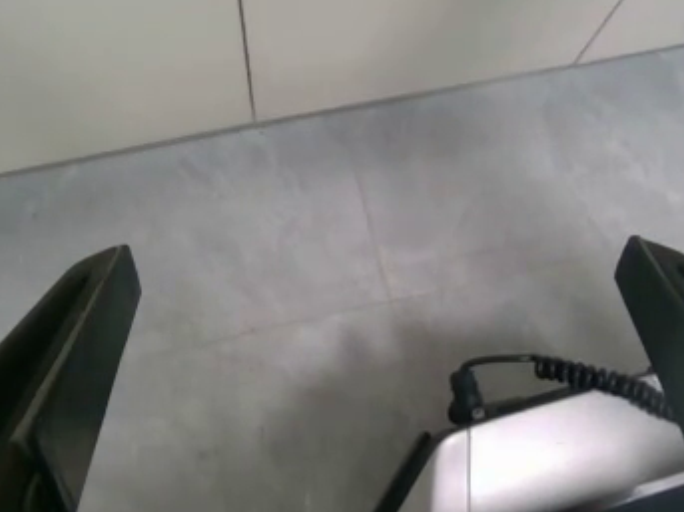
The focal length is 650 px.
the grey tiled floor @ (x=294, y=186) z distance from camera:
779 mm
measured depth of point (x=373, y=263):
780 mm
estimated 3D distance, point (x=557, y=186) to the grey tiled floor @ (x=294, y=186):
331 mm
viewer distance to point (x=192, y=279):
749 mm
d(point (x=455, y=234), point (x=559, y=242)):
133 mm
